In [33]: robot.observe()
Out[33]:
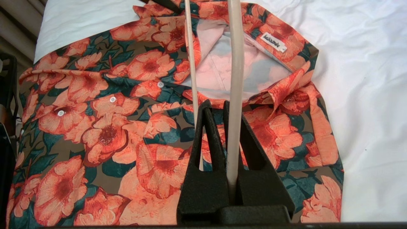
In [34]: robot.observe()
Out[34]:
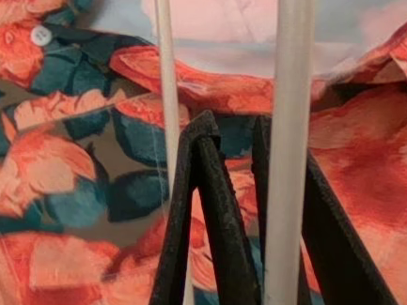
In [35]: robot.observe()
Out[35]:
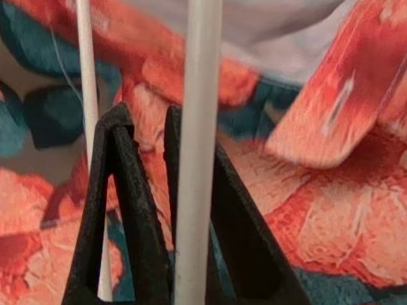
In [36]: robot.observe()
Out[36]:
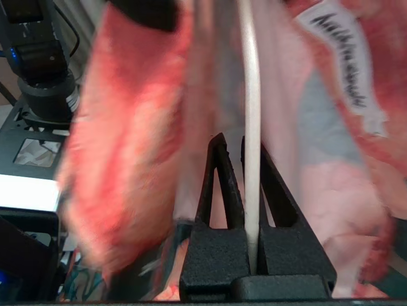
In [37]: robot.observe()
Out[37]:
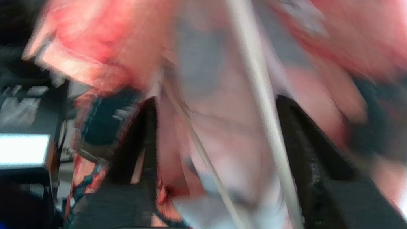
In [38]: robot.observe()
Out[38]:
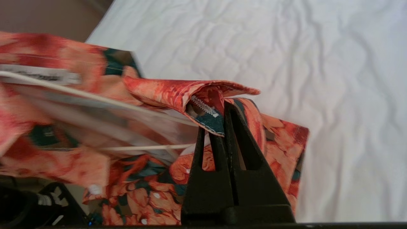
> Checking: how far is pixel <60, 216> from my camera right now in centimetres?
approx. 54.9 cm
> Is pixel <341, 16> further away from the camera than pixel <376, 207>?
yes
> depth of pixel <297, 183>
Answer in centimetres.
approx. 31.7 cm
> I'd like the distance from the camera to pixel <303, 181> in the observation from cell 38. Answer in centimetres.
approx. 31.5 cm
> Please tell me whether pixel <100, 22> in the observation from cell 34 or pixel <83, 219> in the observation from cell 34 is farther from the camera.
pixel <100, 22> in the observation from cell 34
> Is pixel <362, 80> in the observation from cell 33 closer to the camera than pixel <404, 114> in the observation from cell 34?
no
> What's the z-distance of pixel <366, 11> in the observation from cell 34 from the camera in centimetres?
approx. 28.8 cm
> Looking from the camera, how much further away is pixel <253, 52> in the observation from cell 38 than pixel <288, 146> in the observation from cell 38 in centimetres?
approx. 8.2 cm
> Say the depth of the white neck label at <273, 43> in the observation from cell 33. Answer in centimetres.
approx. 35.0 cm
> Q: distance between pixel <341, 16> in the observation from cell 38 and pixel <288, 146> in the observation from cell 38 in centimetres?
approx. 24.2 cm
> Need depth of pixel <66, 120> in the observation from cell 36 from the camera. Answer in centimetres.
approx. 51.4 cm
